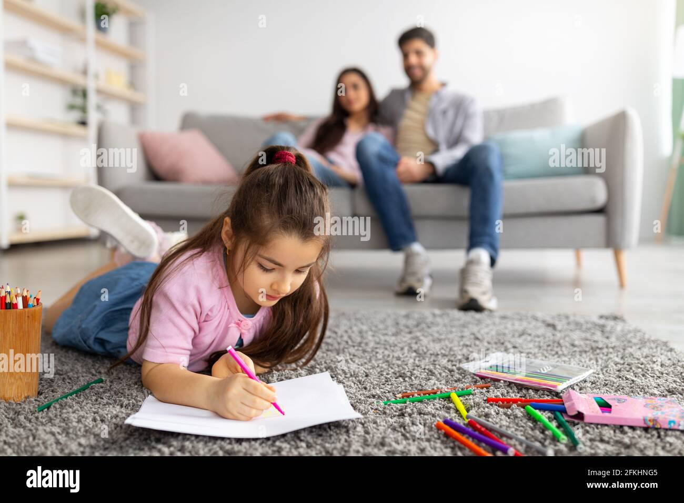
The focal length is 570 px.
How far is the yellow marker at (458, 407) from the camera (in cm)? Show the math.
Edges: (450, 392), (467, 419)
Actual size across the view ≈ 4.5 cm
Size in pixels = √((467 - 450)² + (419 - 392)²) = 32 px
Distance from the camera = focal length · actual size / size in pixels = 570 · 4.5 / 32 = 80.2 cm
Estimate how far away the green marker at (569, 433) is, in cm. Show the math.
Edges: (555, 411), (580, 449)
Actual size across the view ≈ 5.6 cm
Size in pixels = √((580 - 555)² + (449 - 411)²) = 45 px
Distance from the camera = focal length · actual size / size in pixels = 570 · 5.6 / 45 = 70.9 cm
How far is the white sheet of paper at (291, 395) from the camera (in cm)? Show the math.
Edges: (123, 423), (345, 393)
Actual size across the view ≈ 28.2 cm
Size in pixels = √((345 - 123)² + (423 - 393)²) = 224 px
Distance from the camera = focal length · actual size / size in pixels = 570 · 28.2 / 224 = 71.8 cm
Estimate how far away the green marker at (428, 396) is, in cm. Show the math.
Edges: (382, 403), (473, 391)
Actual size across the view ≈ 13.5 cm
Size in pixels = √((473 - 382)² + (403 - 391)²) = 92 px
Distance from the camera = focal length · actual size / size in pixels = 570 · 13.5 / 92 = 83.6 cm
